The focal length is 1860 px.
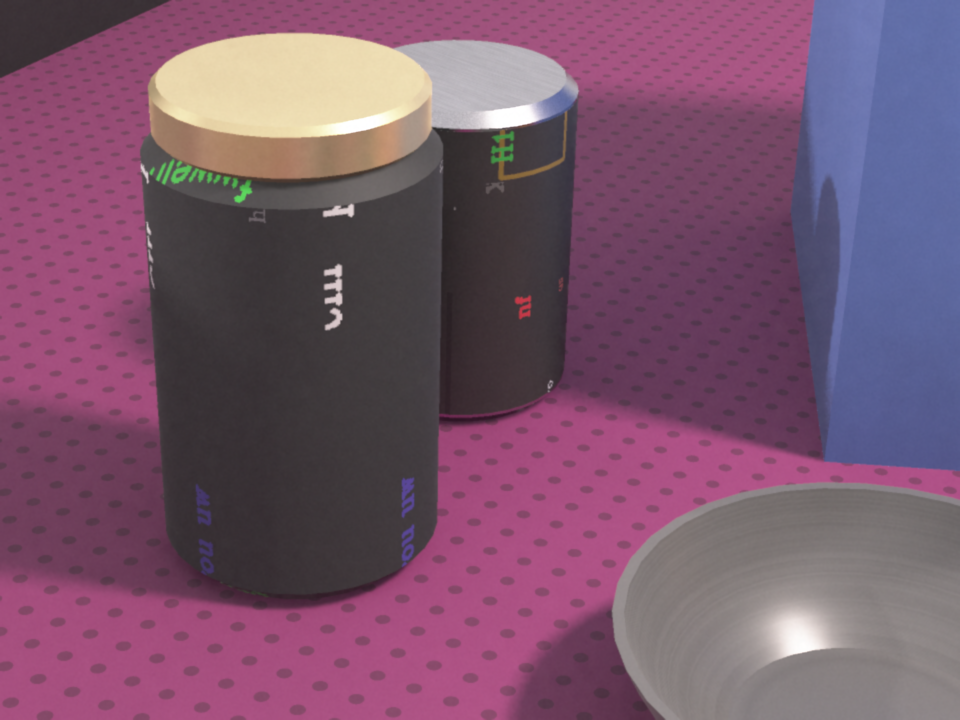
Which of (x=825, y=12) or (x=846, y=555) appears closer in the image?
(x=846, y=555)

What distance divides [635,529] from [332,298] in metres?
0.14

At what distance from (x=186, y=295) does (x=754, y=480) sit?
20.3cm

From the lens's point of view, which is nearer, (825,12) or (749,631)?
(749,631)

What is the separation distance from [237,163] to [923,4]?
20.4cm

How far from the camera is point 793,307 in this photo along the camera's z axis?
0.70 m

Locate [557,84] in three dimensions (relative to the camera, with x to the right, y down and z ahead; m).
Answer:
(0.025, -0.087, 0.591)

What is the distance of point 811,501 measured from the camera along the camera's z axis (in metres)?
0.52

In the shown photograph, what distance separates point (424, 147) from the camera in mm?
494

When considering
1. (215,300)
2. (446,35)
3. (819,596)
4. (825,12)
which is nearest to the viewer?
(215,300)

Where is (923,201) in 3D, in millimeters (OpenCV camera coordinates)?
(133, -48, 558)

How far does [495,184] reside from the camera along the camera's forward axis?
0.58 metres

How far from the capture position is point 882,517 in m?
0.52

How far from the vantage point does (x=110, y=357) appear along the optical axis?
654 mm

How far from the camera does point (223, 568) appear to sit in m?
0.53

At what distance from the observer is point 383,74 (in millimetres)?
496

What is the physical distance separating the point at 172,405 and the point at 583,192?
317 mm

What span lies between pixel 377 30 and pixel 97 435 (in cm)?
41.7

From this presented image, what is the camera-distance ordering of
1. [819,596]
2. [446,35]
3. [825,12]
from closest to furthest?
[819,596]
[825,12]
[446,35]

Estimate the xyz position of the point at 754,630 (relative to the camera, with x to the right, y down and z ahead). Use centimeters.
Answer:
(7.5, 7.4, 50.8)

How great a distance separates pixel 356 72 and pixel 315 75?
0.01 metres

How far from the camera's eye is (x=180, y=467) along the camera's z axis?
52.1 cm
